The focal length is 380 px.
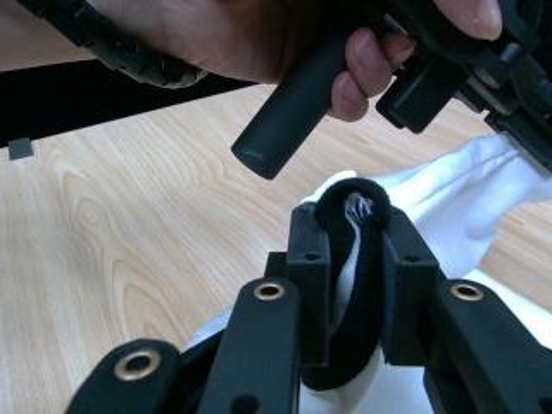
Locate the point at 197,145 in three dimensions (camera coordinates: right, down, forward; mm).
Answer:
(-86, -68, 425)

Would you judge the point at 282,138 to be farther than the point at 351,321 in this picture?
Yes

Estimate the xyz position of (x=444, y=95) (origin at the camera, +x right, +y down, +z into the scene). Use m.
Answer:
(0.068, -0.045, 0.146)

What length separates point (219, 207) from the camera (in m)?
0.334

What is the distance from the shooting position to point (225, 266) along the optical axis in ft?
0.909

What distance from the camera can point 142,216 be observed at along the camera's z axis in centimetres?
32.9

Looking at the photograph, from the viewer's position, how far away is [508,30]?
11.5 centimetres

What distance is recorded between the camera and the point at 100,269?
0.281 metres

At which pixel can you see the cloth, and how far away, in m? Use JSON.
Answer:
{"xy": [471, 199], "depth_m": 0.162}

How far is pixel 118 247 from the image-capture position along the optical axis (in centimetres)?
29.9

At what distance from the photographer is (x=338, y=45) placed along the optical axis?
150 mm

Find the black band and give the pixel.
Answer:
(357,285)

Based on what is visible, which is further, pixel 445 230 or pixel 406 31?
pixel 445 230

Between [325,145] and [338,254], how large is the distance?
336mm

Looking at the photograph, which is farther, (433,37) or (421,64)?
(421,64)

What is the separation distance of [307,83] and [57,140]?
39.2cm

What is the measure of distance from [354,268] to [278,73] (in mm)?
105

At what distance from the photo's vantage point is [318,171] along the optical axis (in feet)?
1.222
